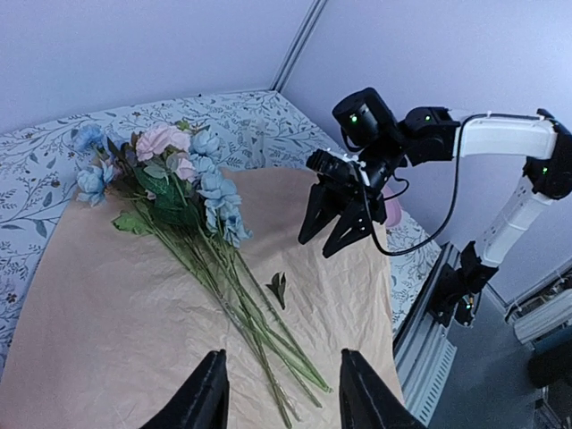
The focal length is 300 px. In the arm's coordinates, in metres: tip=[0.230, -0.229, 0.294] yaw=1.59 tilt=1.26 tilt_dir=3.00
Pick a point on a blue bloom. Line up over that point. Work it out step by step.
Blue bloom: pixel (94, 178)
Spot straight below the gripper: (177, 415)
Error right in the image: about -0.176 m
Error up in the image: about 0.245 m
Image right, in the arm's axes = (cos(yaw), sin(yaw)) = (cos(1.59), sin(1.59)) = (-0.019, 1.000)
Image up, in the arm's axes = (-sin(yaw), cos(yaw)) = (-1.000, -0.019)
Move = error right * image right + error up * image up = -0.176 * (-0.019, 1.000) + 0.245 * (-1.000, -0.019) = (-0.242, -0.181) m
Goal = tip + move = (0.230, -0.229) + (-0.242, -0.181) = (-0.012, -0.410) m
Length of the move = sqrt((-0.242)^2 + (-0.181)^2) = 0.302 m
Already lined up (within 0.02 m)? 0.302 >= 0.02, so no
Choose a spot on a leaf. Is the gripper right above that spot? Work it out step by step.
Leaf: pixel (128, 222)
Spot straight below the gripper: (177, 415)
Error right in the image: about -0.121 m
Error up in the image: about 0.245 m
Image right, in the arm's axes = (cos(yaw), sin(yaw)) = (cos(1.59), sin(1.59)) = (-0.019, 1.000)
Image up, in the arm's axes = (-sin(yaw), cos(yaw)) = (-1.000, -0.019)
Move = error right * image right + error up * image up = -0.121 * (-0.019, 1.000) + 0.245 * (-1.000, -0.019) = (-0.243, -0.126) m
Goal = tip + move = (0.230, -0.229) + (-0.243, -0.126) = (-0.013, -0.355) m
Length of the move = sqrt((-0.243)^2 + (-0.126)^2) = 0.274 m
Lined up (within 0.02 m)? 0.274 >= 0.02, so no
